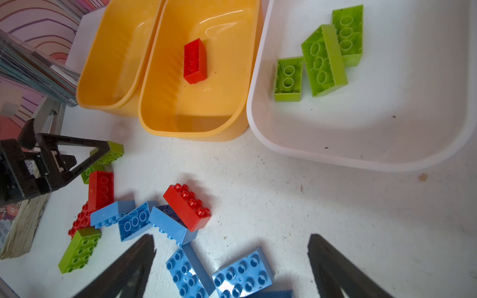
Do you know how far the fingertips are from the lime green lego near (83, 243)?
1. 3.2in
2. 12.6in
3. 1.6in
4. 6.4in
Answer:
2
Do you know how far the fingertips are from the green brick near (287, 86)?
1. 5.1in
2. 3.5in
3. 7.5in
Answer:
3
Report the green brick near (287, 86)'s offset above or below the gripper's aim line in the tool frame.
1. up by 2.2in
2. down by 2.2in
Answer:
1
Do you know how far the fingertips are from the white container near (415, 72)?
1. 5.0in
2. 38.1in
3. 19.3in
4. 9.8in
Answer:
4
